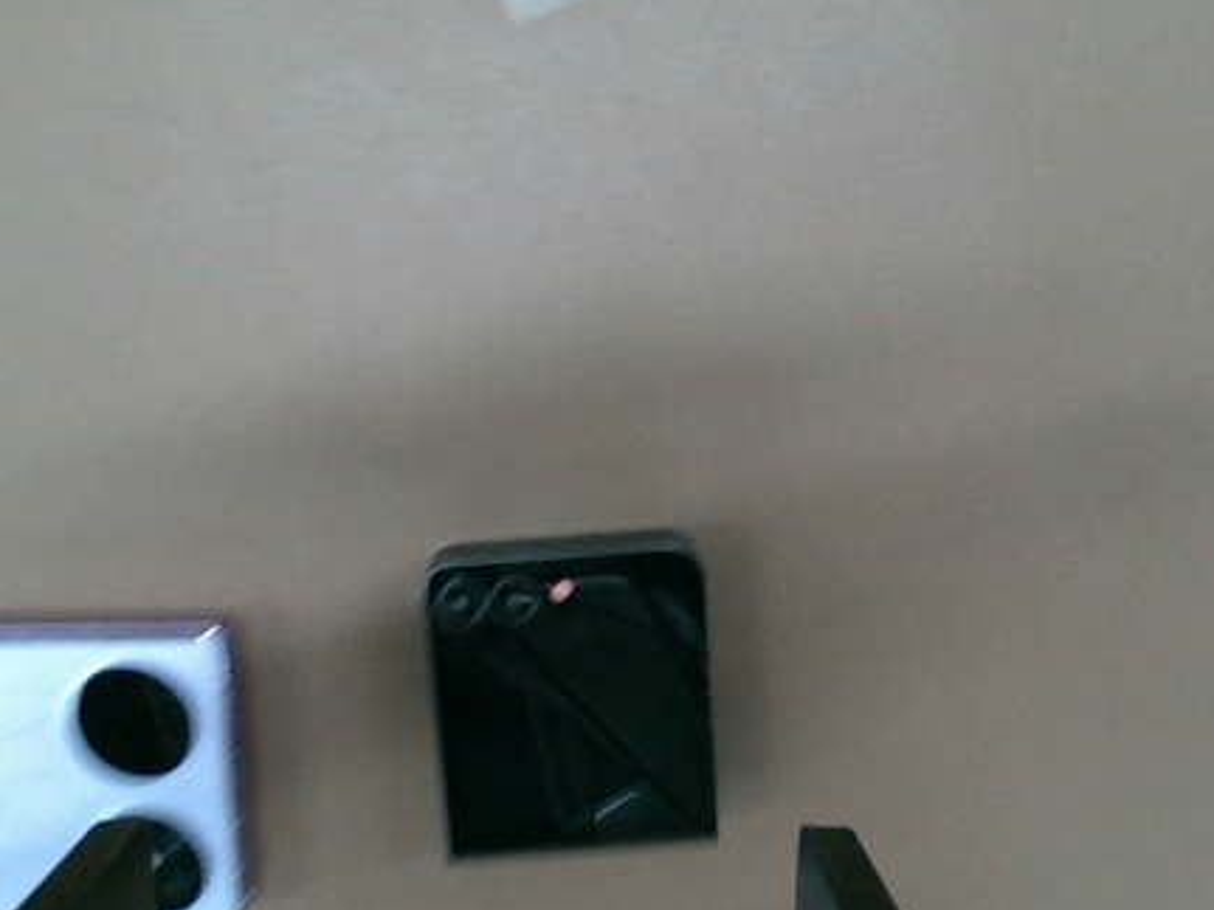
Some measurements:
So the gripper opens to 10 cm. Is the small black phone at (573, 694) narrow enough for it?
(A) No
(B) Yes
B
in this photo, which way does the lilac phone at (85, 767) have to slide to end up at the small black phone at (573, 694): right or left?
(A) left
(B) right
B
